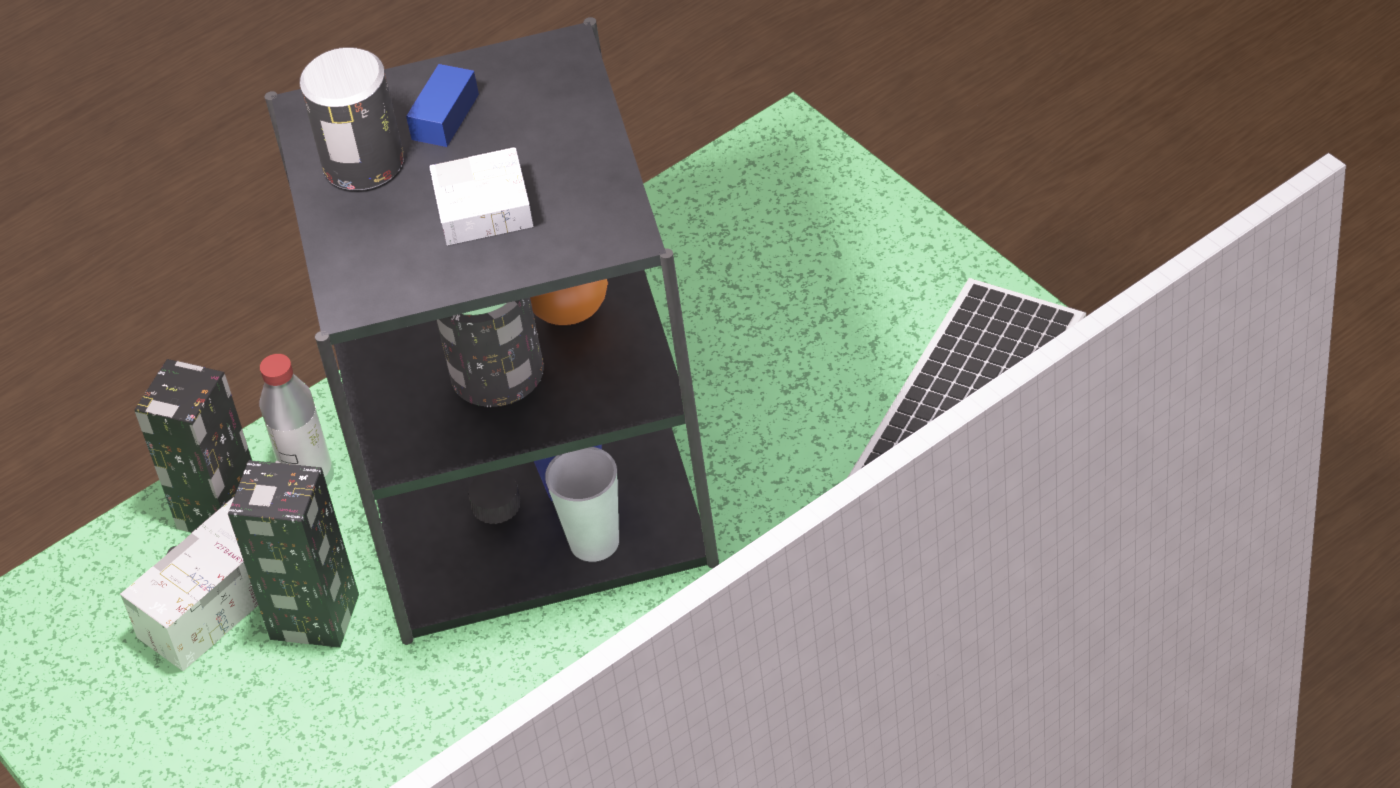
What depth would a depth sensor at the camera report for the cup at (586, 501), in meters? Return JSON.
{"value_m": 2.82}
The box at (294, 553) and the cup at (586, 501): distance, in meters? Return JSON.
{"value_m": 0.28}
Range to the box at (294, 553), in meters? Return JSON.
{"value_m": 2.77}
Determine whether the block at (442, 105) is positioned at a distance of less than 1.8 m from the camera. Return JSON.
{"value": false}
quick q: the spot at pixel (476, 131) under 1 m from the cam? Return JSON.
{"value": false}
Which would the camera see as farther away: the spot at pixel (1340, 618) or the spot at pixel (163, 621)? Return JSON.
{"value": "spot at pixel (1340, 618)"}
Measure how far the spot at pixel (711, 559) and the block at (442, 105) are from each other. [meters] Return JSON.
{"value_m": 0.52}
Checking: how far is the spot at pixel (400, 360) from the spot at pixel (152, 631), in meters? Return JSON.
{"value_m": 0.36}
